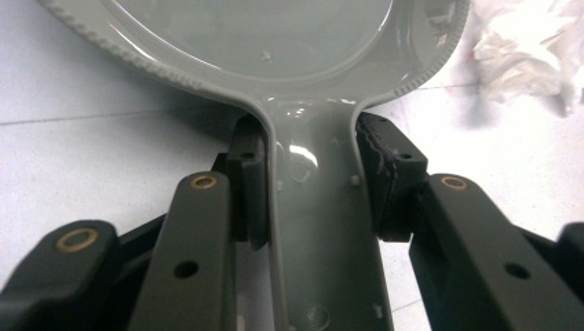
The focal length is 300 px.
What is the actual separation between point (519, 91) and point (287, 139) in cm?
12.1

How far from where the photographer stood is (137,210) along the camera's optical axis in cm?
9.5

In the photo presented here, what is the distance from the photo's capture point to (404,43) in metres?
0.13

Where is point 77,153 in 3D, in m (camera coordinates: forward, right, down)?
(0.093, -0.067, -0.004)

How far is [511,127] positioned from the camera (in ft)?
0.53

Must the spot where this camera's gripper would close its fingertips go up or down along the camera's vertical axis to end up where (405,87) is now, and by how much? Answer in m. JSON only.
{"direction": "up", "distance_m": 0.027}

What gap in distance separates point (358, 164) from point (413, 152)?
0.70 inches

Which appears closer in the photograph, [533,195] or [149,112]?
[149,112]

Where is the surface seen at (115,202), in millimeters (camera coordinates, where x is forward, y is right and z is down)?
(93, -56, 11)

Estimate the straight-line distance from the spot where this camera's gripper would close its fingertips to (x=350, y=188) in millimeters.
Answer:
23

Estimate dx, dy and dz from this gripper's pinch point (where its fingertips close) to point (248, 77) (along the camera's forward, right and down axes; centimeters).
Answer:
(0.4, -2.1, -2.8)

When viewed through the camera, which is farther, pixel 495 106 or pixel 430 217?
pixel 495 106

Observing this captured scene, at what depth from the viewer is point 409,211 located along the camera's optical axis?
0.09m

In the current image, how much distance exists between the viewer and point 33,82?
0.303ft

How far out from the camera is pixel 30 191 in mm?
87

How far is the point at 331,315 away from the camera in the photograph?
75mm

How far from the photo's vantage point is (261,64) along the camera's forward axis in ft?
0.38

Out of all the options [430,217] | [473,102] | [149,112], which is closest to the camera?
[430,217]

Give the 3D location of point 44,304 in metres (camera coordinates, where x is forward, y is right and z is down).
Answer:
(0.046, -0.038, 0.021)

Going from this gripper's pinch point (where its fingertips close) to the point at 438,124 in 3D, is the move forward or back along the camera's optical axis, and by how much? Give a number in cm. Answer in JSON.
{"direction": "forward", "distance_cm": 3.6}

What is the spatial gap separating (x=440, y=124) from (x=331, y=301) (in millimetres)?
106

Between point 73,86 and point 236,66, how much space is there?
5.3 centimetres

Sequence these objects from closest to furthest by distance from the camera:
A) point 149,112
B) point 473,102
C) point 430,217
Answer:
point 430,217 < point 149,112 < point 473,102

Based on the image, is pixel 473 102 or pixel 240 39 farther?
pixel 473 102

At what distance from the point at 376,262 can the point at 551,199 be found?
5.50 inches

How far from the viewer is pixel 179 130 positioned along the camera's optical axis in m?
0.10

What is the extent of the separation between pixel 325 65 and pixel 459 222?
83 mm
